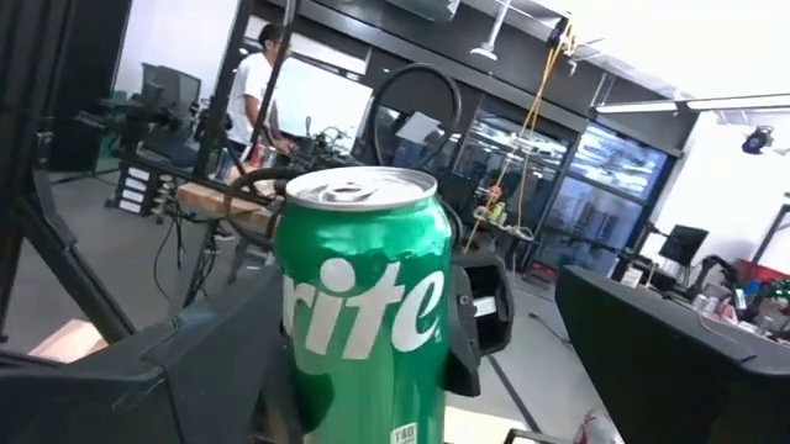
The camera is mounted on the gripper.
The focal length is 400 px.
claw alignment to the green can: Left 1.9 cm / up 0.9 cm.
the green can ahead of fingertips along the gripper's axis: 1.9 cm.
